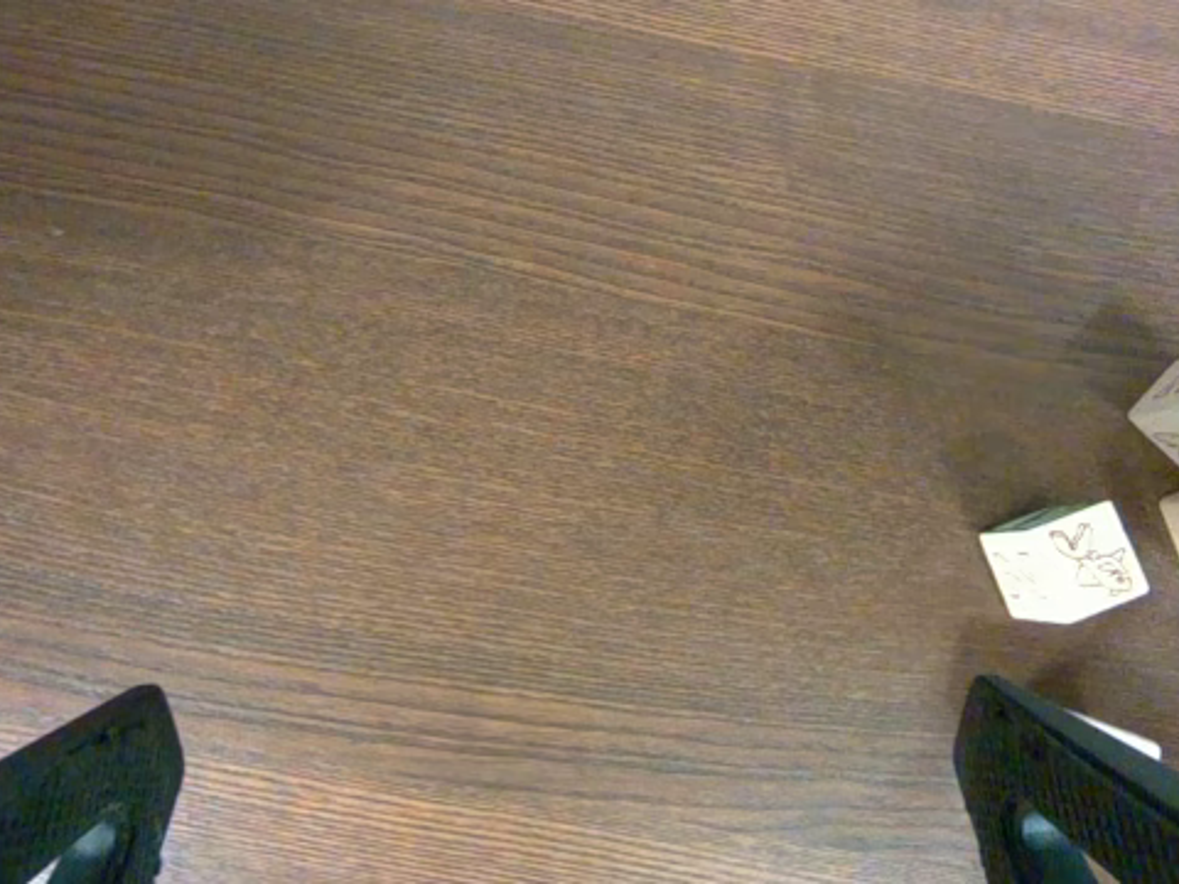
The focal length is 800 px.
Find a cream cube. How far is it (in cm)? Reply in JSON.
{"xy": [1059, 553], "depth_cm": 24.4}
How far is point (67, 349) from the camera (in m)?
0.27
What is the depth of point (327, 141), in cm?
28.7
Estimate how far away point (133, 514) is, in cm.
26.3
